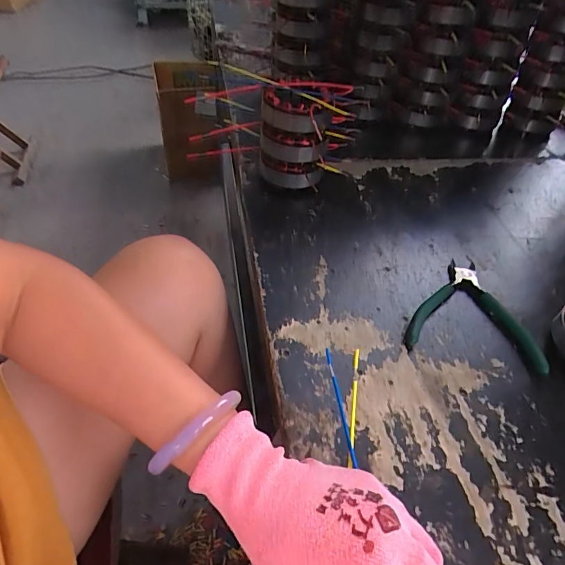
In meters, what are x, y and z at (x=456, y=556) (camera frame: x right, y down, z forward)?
(0.119, 0.188, 0.292)

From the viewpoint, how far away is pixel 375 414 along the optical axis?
0.361 metres

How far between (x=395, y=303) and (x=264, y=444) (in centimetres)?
24.6

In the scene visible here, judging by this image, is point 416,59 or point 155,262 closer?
point 155,262

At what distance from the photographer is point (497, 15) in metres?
0.607

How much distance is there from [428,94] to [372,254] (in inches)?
13.52

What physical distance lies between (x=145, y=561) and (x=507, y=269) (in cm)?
74.7

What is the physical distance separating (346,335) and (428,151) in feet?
1.575

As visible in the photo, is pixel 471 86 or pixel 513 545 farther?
pixel 471 86

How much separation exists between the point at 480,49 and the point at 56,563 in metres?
0.832

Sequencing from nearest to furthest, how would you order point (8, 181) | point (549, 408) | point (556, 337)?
point (549, 408) < point (556, 337) < point (8, 181)

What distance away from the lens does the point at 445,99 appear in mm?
682

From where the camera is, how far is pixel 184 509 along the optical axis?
2.653 ft

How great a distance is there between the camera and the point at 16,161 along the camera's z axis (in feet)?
5.060

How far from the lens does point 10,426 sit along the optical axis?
0.373m

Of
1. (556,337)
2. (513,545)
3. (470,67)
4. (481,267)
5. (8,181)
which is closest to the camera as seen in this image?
(513,545)

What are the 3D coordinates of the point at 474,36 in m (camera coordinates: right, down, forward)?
(0.280, -0.360, 0.624)

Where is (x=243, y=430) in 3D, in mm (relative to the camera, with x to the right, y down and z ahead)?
(-24, 89, 256)

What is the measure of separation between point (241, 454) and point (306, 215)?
1.189 feet

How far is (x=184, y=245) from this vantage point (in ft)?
1.459

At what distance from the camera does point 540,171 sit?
0.657 meters

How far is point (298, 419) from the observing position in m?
0.348

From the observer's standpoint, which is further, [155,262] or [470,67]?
[470,67]
